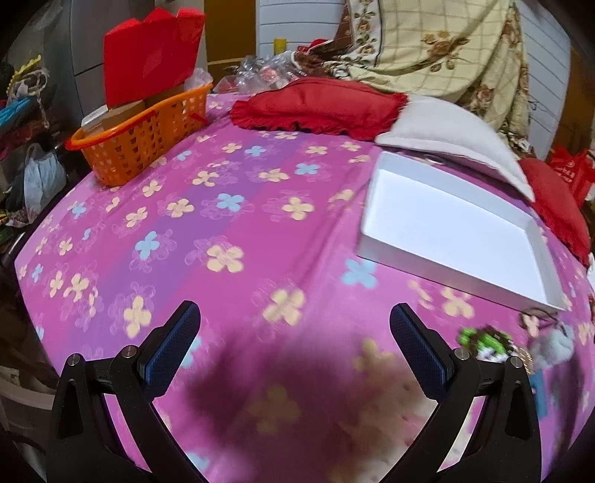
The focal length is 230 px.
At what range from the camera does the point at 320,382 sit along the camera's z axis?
15.0cm

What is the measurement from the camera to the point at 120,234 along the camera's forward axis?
0.810 ft

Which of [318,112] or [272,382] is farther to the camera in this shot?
[318,112]

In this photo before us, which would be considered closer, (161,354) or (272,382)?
(161,354)

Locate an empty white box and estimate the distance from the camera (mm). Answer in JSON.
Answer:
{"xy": [457, 227], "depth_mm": 265}

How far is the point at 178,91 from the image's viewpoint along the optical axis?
0.335m

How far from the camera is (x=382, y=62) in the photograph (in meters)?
0.678

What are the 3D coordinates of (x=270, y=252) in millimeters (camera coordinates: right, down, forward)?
(-24, 10, 234)

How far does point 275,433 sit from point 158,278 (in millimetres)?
184

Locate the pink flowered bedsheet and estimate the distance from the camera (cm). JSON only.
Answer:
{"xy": [238, 230], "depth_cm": 25.3}

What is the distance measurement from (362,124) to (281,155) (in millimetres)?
212

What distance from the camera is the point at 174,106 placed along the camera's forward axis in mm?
338

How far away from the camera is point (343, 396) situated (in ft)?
0.465

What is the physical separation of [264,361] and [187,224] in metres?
0.188

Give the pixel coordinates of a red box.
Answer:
(148, 63)

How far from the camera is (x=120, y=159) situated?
282 mm

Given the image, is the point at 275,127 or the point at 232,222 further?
the point at 275,127

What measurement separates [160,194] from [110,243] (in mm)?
109

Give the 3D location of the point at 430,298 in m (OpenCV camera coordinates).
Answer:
(0.137, 0.056, 0.197)

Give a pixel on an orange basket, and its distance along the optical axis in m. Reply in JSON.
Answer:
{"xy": [145, 139], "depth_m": 0.308}

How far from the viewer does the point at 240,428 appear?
12.3 cm
